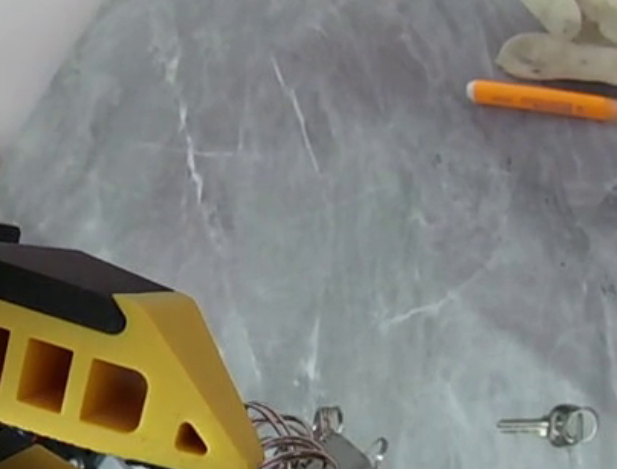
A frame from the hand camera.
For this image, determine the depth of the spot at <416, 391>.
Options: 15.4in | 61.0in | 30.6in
15.4in
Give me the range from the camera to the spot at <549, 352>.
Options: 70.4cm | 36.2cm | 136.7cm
36.2cm
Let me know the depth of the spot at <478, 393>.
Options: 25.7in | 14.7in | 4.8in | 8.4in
14.7in
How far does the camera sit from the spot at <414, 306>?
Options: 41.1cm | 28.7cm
41.1cm
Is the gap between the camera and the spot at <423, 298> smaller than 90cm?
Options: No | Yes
Yes
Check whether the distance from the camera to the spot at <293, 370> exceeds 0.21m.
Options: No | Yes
Yes
